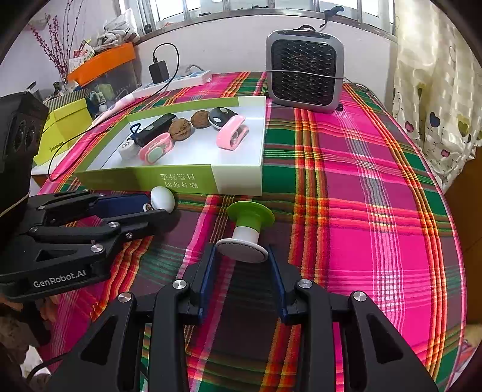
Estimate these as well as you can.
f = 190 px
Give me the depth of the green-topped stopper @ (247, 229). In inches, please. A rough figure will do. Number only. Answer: 5
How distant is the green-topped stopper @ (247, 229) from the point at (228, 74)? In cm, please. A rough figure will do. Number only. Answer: 53
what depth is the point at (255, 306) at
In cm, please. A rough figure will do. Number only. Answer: 11
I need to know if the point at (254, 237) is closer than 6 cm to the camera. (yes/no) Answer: no
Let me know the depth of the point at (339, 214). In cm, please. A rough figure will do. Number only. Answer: 14
